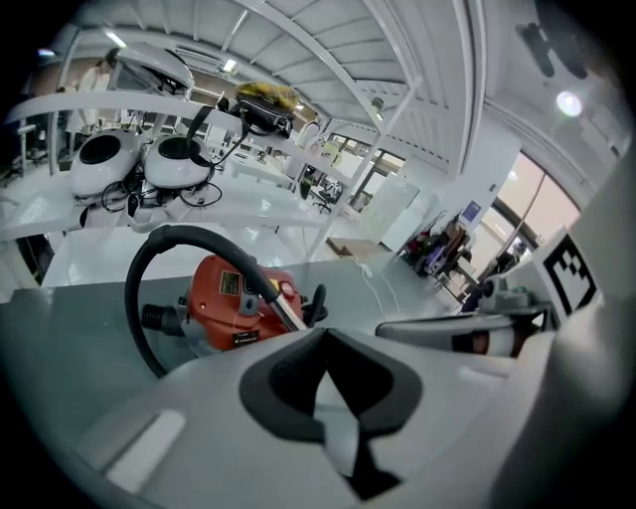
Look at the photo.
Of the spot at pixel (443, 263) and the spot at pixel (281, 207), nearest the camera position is the spot at pixel (281, 207).
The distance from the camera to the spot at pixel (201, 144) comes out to 46 cm.
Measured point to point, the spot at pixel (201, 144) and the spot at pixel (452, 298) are 455 cm apart.
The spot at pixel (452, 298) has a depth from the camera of 279 cm.
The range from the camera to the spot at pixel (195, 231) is 22 cm.
